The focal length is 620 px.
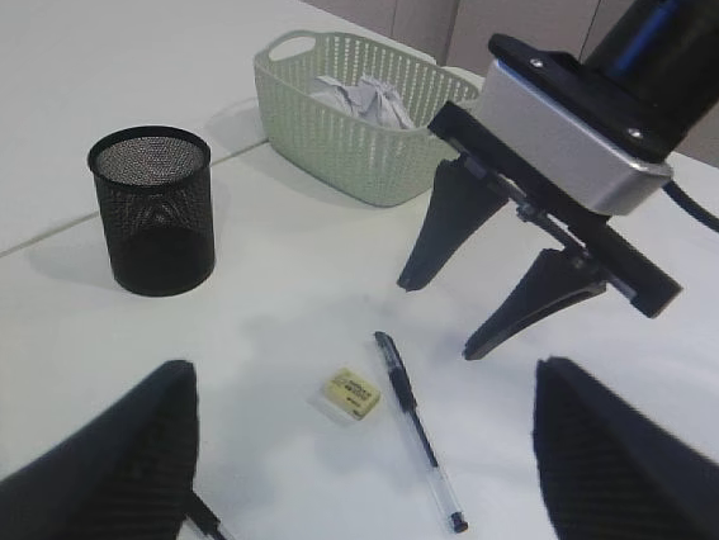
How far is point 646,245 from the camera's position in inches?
23.50

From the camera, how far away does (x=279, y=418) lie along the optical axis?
409 mm

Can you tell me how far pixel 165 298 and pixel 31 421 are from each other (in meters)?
0.13

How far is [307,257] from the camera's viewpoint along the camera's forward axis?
1.749 ft

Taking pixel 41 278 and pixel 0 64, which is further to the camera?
pixel 0 64

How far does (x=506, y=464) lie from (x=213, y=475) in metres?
0.18

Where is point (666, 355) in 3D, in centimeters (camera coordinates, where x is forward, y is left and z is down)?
(48.8, -23.6, 6.5)

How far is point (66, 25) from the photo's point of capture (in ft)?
2.77

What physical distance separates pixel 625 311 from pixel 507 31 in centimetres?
158.5

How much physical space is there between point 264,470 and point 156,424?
300 millimetres

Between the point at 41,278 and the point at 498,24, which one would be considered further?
the point at 498,24

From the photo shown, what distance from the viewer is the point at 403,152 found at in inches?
21.53

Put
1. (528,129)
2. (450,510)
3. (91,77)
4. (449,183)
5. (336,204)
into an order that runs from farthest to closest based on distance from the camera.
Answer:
(91,77) → (336,204) → (450,510) → (449,183) → (528,129)

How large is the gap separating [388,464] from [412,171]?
27.8cm

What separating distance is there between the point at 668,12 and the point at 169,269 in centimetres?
36.1

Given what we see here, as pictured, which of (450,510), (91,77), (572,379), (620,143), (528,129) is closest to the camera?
(572,379)

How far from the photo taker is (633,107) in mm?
267

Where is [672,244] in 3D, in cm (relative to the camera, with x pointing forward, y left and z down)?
(60.3, -30.0, -2.5)

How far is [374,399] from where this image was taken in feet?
1.37

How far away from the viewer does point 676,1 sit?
0.821ft

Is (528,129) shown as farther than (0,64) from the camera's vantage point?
No

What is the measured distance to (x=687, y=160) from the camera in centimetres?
73.8

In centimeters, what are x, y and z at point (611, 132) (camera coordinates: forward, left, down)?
(25.1, -10.2, -5.6)
